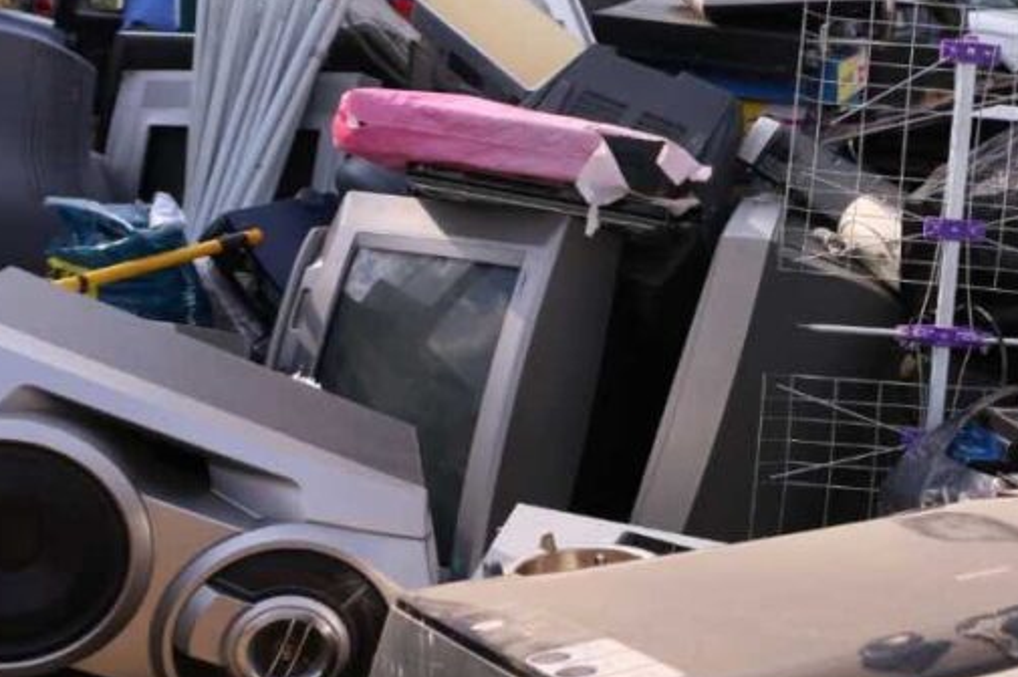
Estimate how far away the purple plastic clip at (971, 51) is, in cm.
344.7
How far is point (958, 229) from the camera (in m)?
3.471
